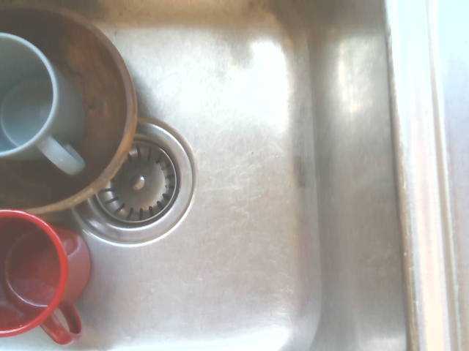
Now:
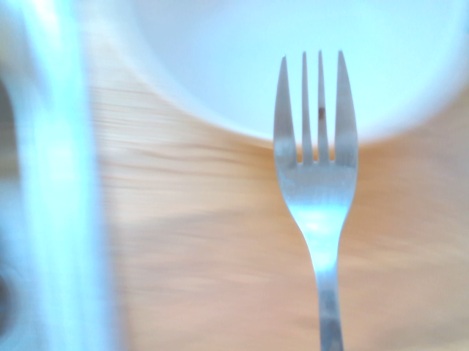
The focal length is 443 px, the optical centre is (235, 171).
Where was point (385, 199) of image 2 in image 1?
out of view
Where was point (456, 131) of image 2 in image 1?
out of view
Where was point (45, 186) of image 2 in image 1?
out of view
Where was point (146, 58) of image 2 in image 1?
out of view
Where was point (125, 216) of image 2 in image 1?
out of view
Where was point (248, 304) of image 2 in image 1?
out of view
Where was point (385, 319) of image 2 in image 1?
out of view
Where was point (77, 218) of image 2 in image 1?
out of view
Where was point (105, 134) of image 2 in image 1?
out of view
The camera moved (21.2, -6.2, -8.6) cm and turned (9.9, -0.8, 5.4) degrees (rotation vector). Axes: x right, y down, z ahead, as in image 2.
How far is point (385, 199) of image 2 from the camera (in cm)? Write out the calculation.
In image 1: out of view, so can't triangulate
Depth by eye ≈ 26.8 cm
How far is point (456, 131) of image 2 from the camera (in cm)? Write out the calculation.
In image 1: out of view, so can't triangulate
Depth by eye ≈ 27.4 cm
